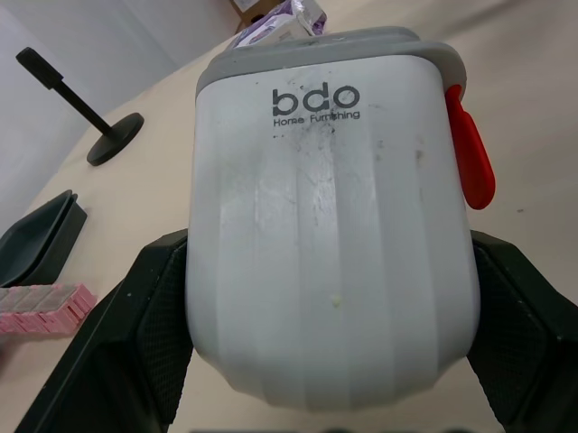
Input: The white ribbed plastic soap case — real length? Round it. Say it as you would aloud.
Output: eight centimetres
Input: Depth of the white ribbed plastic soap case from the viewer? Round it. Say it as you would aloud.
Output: seven centimetres
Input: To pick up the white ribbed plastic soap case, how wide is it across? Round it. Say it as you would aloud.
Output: six centimetres
